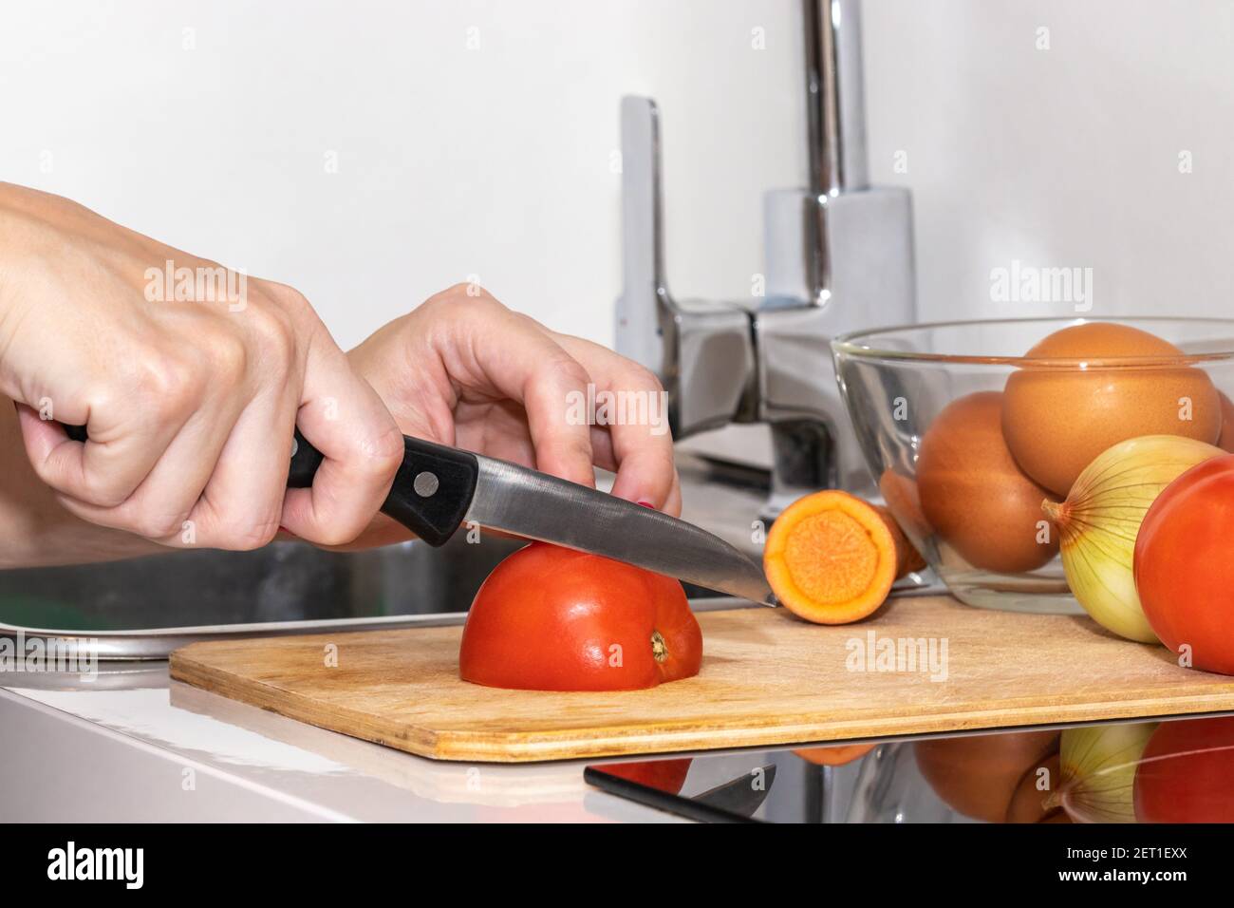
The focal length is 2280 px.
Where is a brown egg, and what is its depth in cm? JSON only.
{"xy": [1099, 401], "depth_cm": 64.8}
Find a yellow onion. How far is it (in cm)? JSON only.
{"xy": [1118, 524], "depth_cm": 62.4}
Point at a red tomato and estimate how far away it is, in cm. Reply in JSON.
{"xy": [578, 624], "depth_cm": 58.9}
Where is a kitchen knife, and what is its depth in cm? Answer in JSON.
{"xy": [539, 516], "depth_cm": 60.8}
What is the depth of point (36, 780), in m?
0.547
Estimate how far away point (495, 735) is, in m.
0.534
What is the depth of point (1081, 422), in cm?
65.0
